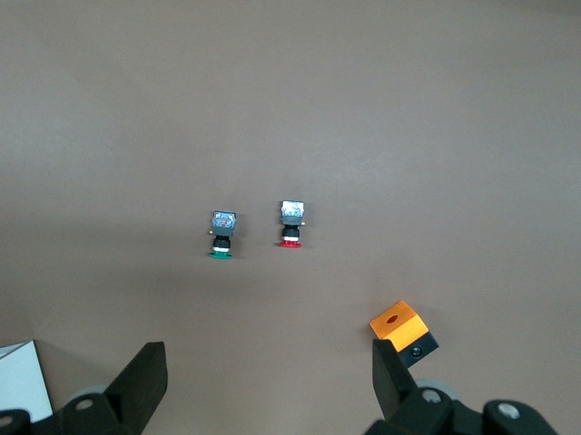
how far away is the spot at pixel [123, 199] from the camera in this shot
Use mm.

approx. 595 mm

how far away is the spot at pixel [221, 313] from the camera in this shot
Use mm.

approx. 616 mm

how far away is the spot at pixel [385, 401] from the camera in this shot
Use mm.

approx. 128 mm

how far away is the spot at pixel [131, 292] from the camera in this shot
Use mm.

approx. 609 mm

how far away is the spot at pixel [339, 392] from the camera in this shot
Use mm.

approx. 635 mm

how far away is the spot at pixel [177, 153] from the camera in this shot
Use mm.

approx. 591 mm

